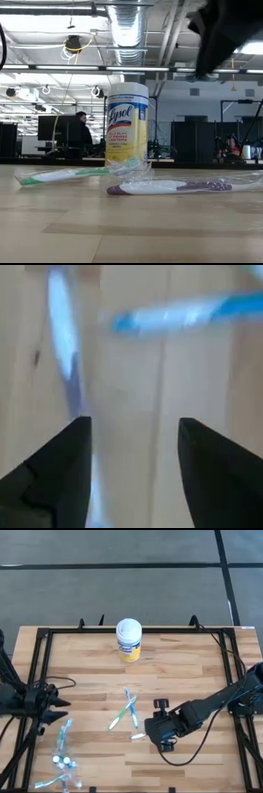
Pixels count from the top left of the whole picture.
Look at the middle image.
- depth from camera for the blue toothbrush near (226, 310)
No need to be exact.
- around 24 centimeters
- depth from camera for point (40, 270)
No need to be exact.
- around 21 centimeters
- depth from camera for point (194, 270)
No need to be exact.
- around 24 centimeters
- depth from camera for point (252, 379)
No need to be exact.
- around 25 centimeters
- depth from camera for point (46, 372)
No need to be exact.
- around 22 centimeters
